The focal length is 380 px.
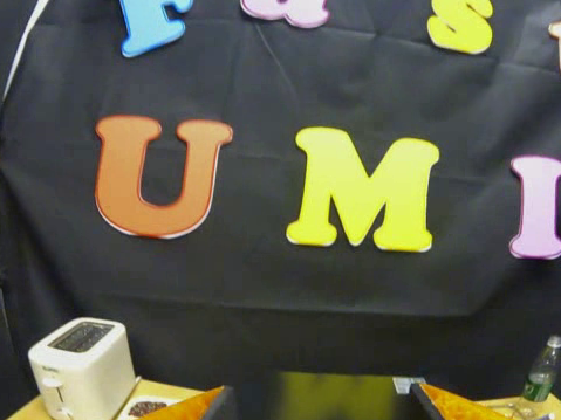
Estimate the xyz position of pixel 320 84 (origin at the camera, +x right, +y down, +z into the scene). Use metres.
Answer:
(0.082, -0.321, 0.797)

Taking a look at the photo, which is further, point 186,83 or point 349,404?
point 186,83

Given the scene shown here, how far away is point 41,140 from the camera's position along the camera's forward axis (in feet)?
2.33

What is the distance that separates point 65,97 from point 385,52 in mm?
757

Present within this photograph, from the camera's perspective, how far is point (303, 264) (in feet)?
2.52

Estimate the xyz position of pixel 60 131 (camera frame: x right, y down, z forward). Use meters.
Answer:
(-0.499, -0.204, 0.721)

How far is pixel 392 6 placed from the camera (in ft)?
2.61

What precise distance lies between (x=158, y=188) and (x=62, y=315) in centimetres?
40.1

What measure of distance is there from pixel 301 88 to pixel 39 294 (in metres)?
0.80

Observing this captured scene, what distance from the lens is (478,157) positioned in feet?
2.57

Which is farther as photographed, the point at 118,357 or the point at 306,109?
the point at 306,109

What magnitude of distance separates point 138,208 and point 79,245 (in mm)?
163

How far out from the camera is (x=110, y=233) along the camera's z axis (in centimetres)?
73.8

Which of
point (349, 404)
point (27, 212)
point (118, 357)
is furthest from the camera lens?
point (27, 212)

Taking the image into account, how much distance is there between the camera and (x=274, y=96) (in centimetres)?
79.1

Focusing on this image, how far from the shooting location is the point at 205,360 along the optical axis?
73.7cm

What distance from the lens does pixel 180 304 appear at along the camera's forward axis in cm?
74.4

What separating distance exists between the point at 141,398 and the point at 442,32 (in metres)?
1.13

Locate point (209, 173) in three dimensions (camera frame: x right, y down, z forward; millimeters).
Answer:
(-152, -88, 780)

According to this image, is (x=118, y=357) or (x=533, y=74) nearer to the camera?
(x=118, y=357)

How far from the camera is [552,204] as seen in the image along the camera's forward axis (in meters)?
0.74

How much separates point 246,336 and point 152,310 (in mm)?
209

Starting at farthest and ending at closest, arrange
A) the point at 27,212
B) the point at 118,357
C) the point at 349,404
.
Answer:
the point at 27,212 → the point at 118,357 → the point at 349,404
